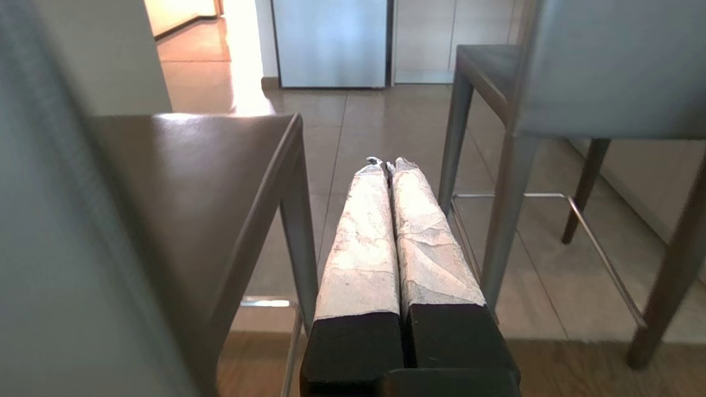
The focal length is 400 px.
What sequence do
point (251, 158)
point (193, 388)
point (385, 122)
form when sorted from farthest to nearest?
1. point (385, 122)
2. point (251, 158)
3. point (193, 388)

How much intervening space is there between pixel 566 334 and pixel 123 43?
1.32 m

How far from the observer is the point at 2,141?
12.8cm

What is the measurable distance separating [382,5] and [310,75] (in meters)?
0.56

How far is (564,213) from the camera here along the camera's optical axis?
1340 mm

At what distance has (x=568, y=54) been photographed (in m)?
0.53

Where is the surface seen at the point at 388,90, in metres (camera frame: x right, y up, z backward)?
(0.212, 0.642, -2.388)

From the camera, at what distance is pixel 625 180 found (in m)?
1.31

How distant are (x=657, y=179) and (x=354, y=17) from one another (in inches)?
63.74

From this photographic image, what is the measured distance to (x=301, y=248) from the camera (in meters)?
0.66

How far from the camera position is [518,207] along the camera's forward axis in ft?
2.19

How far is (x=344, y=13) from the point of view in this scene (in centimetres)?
215.7

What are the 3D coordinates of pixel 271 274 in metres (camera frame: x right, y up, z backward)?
(-0.226, -0.210, -1.117)

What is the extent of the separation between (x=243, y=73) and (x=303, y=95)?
63.9cm

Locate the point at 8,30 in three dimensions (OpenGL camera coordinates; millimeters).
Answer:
(-101, 50, -118)

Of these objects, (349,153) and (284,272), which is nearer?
(284,272)

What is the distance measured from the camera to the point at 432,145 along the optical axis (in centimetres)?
178.3

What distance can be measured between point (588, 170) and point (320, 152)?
3.344 ft

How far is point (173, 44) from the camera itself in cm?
346.2

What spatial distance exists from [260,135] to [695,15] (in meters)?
0.56

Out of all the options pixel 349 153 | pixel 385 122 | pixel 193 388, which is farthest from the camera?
pixel 385 122

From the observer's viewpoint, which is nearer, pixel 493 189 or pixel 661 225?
pixel 661 225

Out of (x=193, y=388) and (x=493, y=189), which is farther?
(x=493, y=189)
